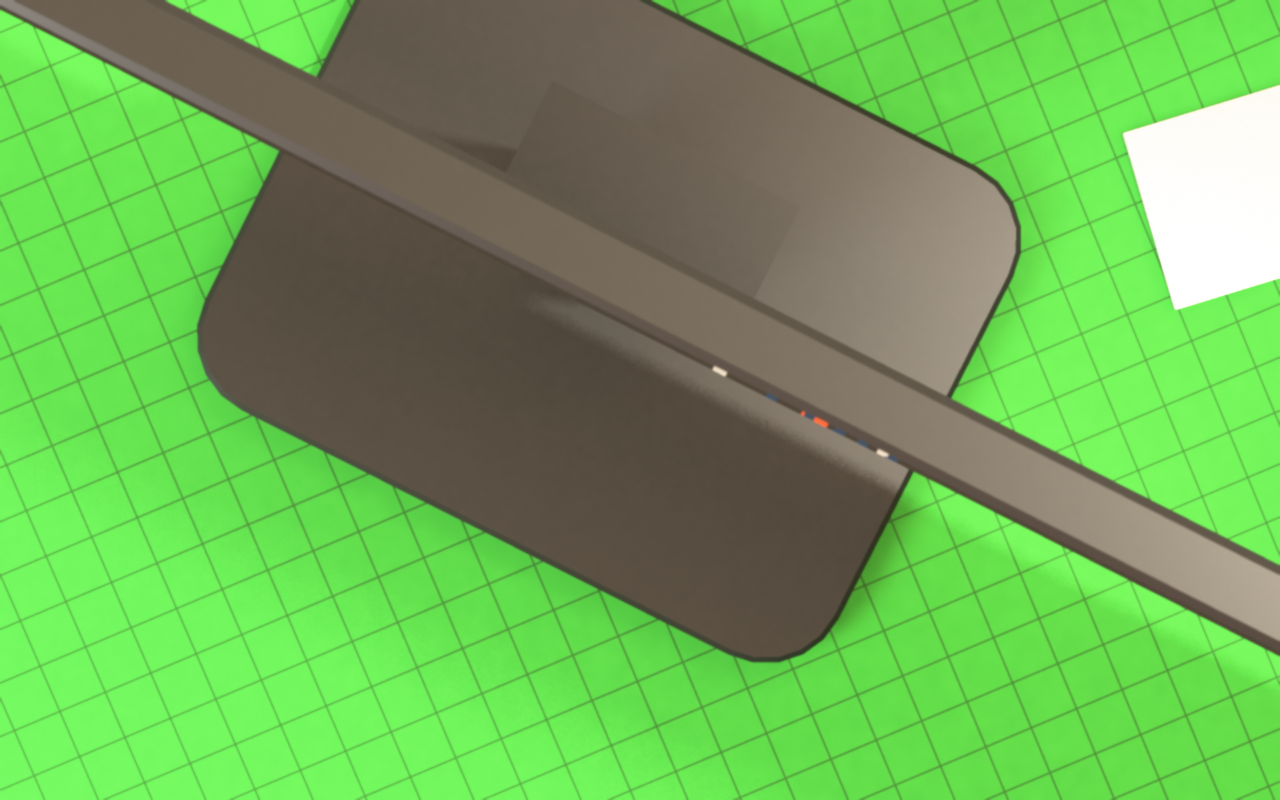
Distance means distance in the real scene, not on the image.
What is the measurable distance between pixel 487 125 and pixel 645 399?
3.83 inches

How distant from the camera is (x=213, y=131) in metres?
0.759

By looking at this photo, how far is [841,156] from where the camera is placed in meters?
0.751

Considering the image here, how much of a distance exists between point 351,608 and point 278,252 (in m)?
0.114

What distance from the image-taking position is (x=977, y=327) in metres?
0.754

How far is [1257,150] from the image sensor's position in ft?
2.494

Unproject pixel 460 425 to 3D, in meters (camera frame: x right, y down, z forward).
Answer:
(-0.055, 0.008, 0.753)

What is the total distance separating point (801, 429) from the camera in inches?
29.70

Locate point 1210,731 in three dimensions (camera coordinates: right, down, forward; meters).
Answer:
(0.180, 0.105, 0.770)

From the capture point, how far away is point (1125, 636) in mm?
768

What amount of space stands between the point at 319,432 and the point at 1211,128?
0.293 meters

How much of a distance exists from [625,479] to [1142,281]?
0.174 m

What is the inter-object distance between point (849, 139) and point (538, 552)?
16.0 centimetres

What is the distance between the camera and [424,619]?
766mm

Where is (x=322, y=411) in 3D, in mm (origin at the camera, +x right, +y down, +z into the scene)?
(-98, 4, 753)

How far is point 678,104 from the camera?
75.0cm

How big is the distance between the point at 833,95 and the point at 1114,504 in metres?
0.513

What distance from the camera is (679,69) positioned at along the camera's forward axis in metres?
0.749
